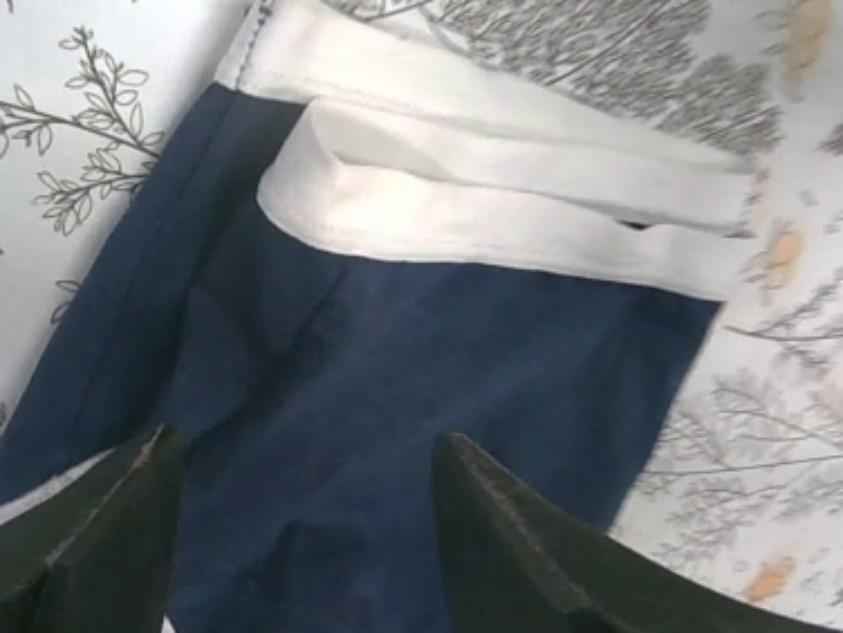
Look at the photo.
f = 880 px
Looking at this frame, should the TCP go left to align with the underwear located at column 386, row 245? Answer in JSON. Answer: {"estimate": false}
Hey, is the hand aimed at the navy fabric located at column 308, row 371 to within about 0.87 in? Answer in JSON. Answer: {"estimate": true}
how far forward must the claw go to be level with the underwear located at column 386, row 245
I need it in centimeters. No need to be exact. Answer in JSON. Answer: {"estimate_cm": 3}
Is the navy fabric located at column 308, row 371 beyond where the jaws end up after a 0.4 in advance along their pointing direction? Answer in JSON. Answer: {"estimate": true}
